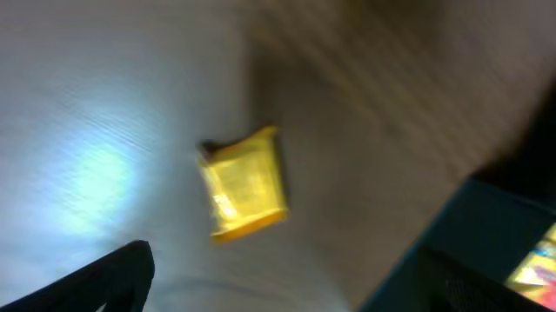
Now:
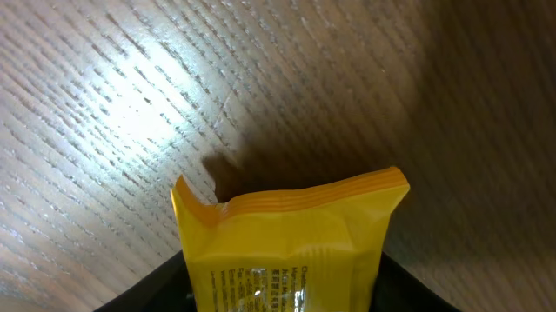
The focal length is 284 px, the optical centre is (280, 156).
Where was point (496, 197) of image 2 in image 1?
[312, 123]
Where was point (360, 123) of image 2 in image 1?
[250, 112]
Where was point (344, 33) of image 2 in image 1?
[231, 84]
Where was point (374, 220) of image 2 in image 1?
[263, 141]
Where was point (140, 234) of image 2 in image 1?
[178, 190]
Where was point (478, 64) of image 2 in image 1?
[279, 80]
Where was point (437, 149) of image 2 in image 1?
[281, 112]
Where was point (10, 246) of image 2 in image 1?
[119, 219]
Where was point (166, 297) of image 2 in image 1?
on the gripper
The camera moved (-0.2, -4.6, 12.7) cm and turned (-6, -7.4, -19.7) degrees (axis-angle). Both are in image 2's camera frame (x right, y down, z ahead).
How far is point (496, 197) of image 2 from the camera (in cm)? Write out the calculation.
Same point in image 1: (312, 123)
Lens distortion: small
Without the rotation = (312, 123) rotated by (6, 7.4, 19.7) degrees = (365, 111)
Shift in x = 365 - 496 = -131 px
Pixels from centre = 365 - 280 = 85 px
Depth = (focal length × move right - pixels from centre × move ahead) / shift = (284 × (-0.2) - 85 × 12.7) / (-131) = (-56.8 - 1079.5) / (-131) = -1136.3 / (-131) = 8.7 cm
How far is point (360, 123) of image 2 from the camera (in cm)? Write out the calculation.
Same point in image 1: (250, 112)
Lens distortion: small
Without the rotation = (250, 112) rotated by (6, 7.4, 19.7) degrees = (308, 80)
Shift in x = 308 - 360 = -52 px
Pixels from centre = 308 - 280 = 28 px
Depth = (focal length × move right - pixels from centre × move ahead) / shift = (284 × (-0.2) - 28 × 12.7) / (-52) = (-56.8 - 355.6) / (-52) = -412.4 / (-52) = 7.9 cm
